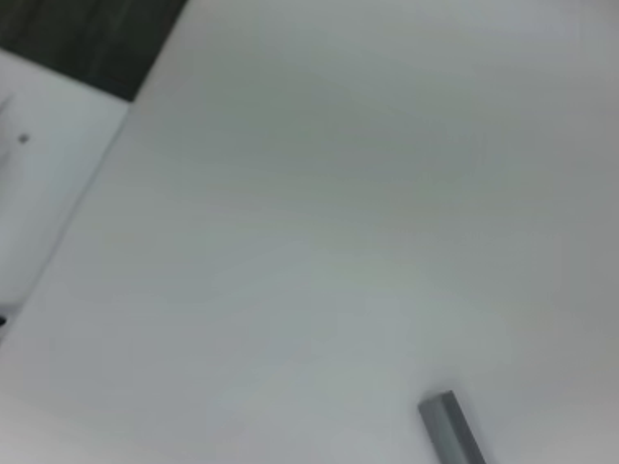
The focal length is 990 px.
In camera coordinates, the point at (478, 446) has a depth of 12.0 in.
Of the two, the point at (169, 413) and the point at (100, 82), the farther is the point at (100, 82).
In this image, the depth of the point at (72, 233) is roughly 12.5 in.
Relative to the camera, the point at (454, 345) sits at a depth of 12.3 in.
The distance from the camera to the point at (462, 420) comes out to 11.8 in.
